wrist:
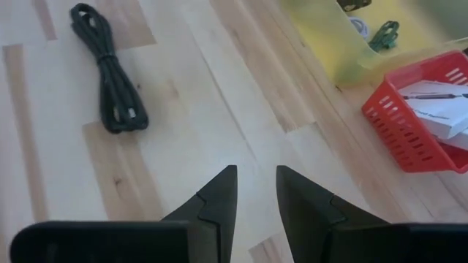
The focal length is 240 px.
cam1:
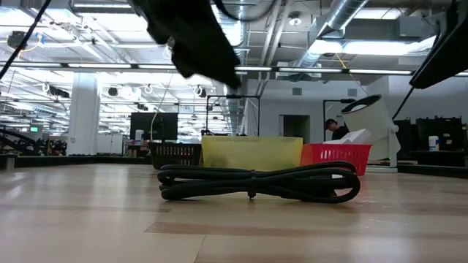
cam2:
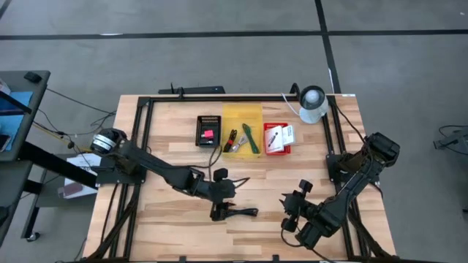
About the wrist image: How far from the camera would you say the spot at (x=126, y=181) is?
It's 19.5 centimeters away.

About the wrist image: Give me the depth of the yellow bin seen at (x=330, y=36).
Roughly 28.0 centimeters.

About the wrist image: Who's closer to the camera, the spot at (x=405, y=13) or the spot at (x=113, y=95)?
The nearer one is the spot at (x=113, y=95).

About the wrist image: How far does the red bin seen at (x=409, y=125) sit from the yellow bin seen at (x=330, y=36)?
Roughly 13.1 centimeters in a straight line.

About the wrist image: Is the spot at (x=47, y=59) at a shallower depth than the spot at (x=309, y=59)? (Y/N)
Y

